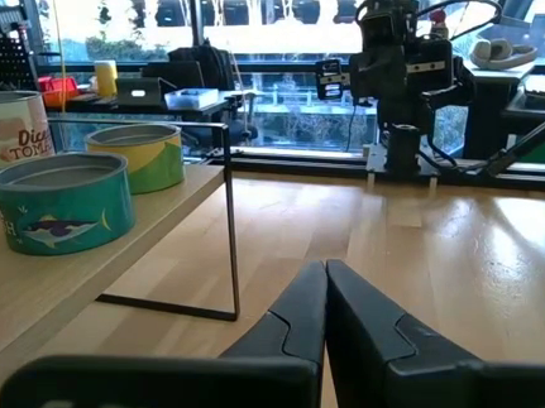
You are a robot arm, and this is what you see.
depth of the spot at 63,272: 7.3 inches.
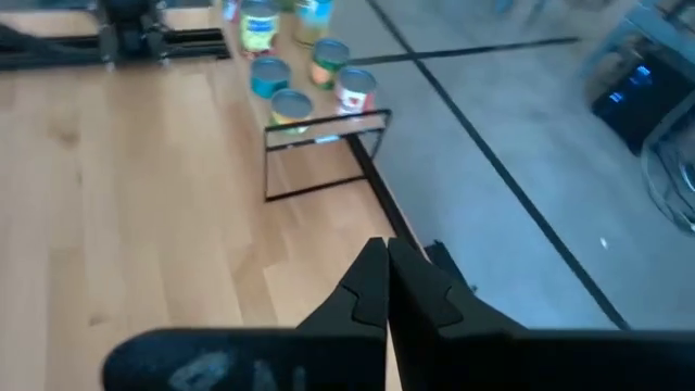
depth of the spot at 541,136: 89.8 inches.
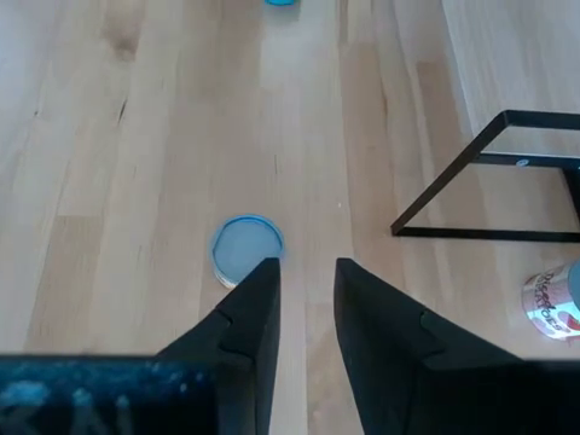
depth of the spot at 213,303: 13.3 inches.
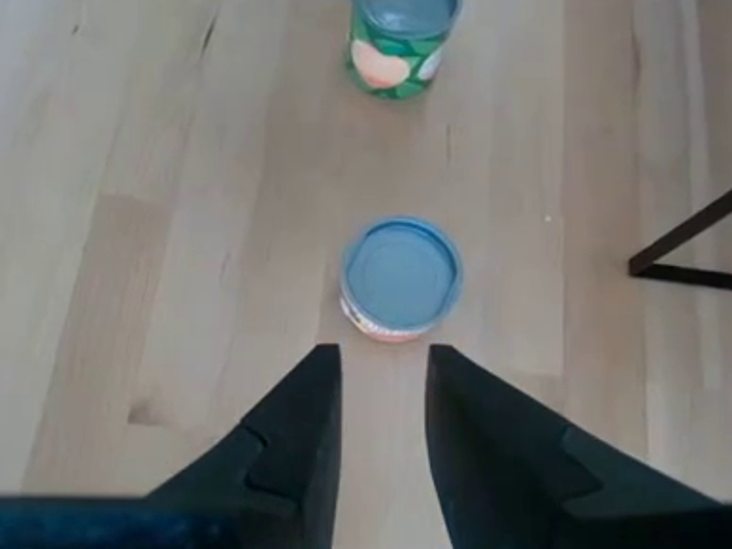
depth of the spot at 455,474: 3.5 inches.
